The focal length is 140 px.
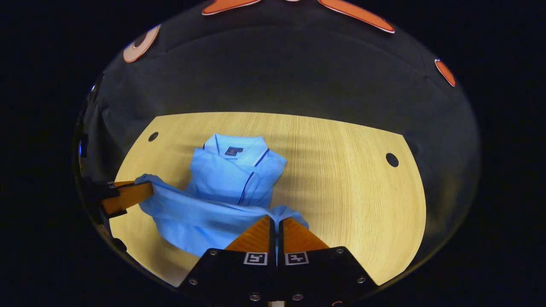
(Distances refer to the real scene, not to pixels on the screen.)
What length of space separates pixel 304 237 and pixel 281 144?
270 mm

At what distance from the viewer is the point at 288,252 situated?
7.3 cm

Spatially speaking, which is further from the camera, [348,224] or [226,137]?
[226,137]

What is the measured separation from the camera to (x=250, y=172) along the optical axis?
0.28 meters

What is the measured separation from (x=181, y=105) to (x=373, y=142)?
664 millimetres

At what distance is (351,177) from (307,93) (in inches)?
10.39

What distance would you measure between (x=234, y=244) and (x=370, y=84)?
0.42 m

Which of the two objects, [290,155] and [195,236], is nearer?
[195,236]

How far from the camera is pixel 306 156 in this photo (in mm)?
316

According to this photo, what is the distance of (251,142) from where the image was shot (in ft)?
1.10

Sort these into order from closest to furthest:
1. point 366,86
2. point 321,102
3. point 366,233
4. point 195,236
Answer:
point 195,236 < point 366,233 < point 366,86 < point 321,102

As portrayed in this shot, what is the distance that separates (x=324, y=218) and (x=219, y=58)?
1.514 feet

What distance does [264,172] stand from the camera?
0.28 m

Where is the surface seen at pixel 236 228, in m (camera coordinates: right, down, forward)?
(-0.052, 0.112, 0.161)

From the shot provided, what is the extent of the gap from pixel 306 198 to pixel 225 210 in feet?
0.50

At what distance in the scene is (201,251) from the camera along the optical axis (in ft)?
0.48

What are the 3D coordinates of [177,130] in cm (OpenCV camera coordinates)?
(-34.0, -10.5, 39.0)

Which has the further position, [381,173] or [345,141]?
[345,141]

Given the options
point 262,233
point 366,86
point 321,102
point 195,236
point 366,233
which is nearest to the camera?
point 262,233

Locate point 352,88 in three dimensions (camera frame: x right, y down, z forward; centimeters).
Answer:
(20.2, -19.8, 26.6)

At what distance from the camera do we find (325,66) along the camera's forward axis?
22.5cm

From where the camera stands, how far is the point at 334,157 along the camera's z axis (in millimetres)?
310

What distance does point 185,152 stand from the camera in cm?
32.7
